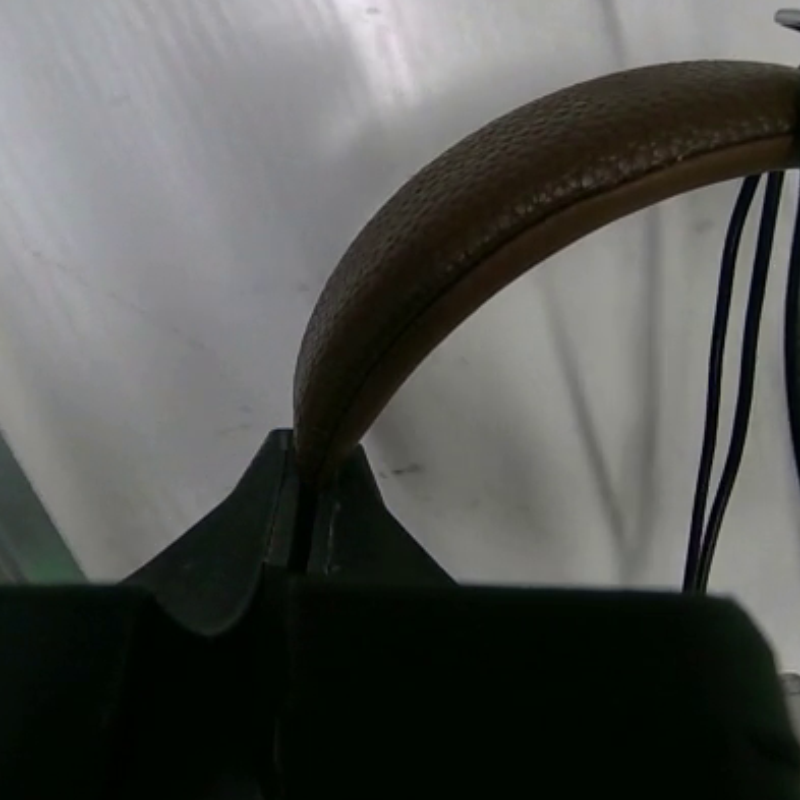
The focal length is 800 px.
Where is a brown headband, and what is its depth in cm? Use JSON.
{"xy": [597, 151], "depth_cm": 10.4}
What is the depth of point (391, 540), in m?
0.094
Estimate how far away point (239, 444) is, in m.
0.192
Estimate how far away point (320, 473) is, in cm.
11.6
